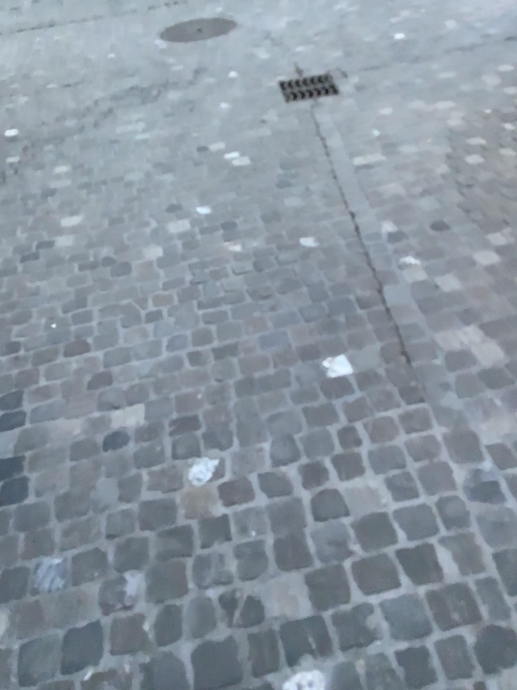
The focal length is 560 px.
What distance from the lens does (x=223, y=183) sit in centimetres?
305

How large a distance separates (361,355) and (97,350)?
37.5 inches

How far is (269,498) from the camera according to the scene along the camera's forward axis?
1491mm

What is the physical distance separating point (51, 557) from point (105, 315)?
3.39ft

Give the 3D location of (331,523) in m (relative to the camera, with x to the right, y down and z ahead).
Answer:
(0.19, 0.46, 1.42)

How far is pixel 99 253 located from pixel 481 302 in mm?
1671

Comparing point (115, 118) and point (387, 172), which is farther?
point (115, 118)

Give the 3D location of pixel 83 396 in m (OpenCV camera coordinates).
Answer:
(-0.58, 0.20, 1.89)

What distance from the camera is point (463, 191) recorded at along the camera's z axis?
2.63 meters

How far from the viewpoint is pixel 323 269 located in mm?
2309

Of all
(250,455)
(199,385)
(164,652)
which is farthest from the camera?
(199,385)

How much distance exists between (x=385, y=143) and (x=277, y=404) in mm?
2044

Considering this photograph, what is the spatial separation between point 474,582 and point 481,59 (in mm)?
3906

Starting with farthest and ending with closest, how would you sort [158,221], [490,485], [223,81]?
[223,81] > [158,221] > [490,485]

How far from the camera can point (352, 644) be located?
1.20m

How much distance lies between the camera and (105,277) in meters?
2.45

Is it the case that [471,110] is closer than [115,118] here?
Yes

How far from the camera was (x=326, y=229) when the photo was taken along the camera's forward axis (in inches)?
101

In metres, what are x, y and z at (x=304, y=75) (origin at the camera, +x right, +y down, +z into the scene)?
(0.37, -2.04, 4.38)

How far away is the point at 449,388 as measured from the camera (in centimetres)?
172

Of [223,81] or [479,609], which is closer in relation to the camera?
[479,609]

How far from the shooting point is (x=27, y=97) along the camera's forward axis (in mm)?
4797

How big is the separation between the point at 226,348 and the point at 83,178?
6.25ft
